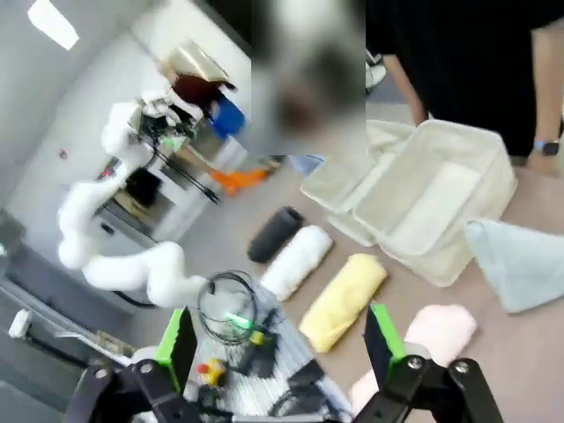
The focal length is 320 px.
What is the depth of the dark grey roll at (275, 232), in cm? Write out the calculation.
Physical size ≈ 21.0 cm
Edges: (250, 259), (296, 211)
Apparent size = √((296 - 250)² + (259 - 211)²) = 66 px
Distance from the camera = focal length · physical size / apparent size = 320 · 21.0 / 66 = 101.8 cm
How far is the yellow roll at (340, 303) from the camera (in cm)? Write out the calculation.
Physical size ≈ 21.9 cm
Edges: (310, 342), (376, 258)
Apparent size = √((376 - 310)² + (342 - 258)²) = 107 px
Distance from the camera = focal length · physical size / apparent size = 320 · 21.9 / 107 = 65.5 cm
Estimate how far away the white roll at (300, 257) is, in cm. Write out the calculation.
Physical size ≈ 20.5 cm
Edges: (271, 292), (323, 231)
Apparent size = √((323 - 271)² + (292 - 231)²) = 80 px
Distance from the camera = focal length · physical size / apparent size = 320 · 20.5 / 80 = 82.0 cm
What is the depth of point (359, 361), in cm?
57.8
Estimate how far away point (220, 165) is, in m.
4.457
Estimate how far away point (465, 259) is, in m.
0.517
